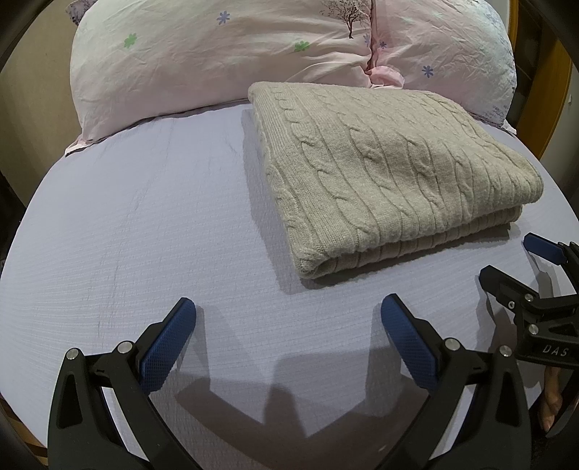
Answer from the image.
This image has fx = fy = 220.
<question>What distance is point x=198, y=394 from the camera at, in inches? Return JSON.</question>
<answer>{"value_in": 3.5}</answer>
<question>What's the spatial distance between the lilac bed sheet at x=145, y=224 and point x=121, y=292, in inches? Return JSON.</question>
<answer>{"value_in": 2.3}</answer>
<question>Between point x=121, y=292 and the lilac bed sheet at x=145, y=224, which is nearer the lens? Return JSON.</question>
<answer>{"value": "point x=121, y=292"}</answer>
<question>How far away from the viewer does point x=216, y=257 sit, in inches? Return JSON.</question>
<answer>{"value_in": 5.4}</answer>
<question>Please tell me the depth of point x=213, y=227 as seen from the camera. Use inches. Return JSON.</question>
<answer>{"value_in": 5.9}</answer>
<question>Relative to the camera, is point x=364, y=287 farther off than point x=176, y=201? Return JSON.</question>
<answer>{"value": false}</answer>
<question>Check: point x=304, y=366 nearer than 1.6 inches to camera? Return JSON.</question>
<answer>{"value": false}</answer>
